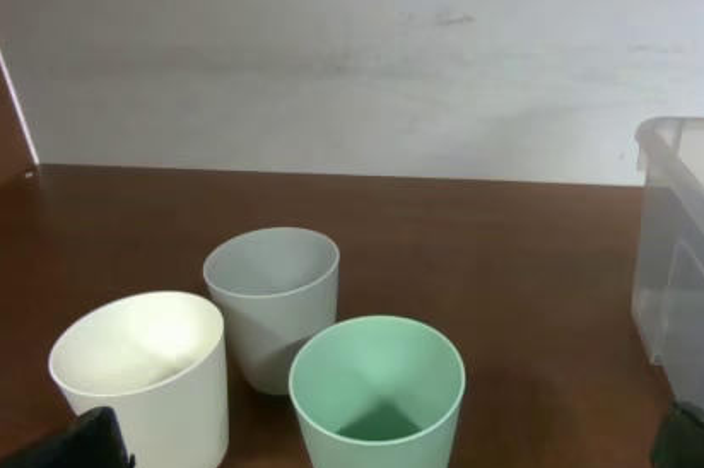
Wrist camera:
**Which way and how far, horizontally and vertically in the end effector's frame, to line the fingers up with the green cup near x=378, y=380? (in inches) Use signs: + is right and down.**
-0.3, 4.7

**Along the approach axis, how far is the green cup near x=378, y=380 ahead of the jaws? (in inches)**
6.1

